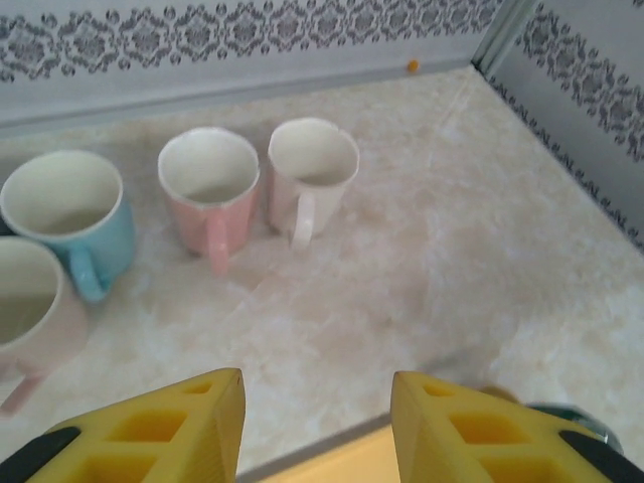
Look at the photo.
### After flipping this image so left swaps with right, is the pink mug at (208,166) on the right or left?
Right

### Which way in the image should the white ceramic mug at (314,156) be dragged so it ends up nearer the light blue mug at (63,200), left or right?
Left

### If the white ceramic mug at (314,156)'s image x-coordinate (increasing rightward) were mistakenly reported using the pink mug at (208,166)'s, would the value be too small or too large?
Too small

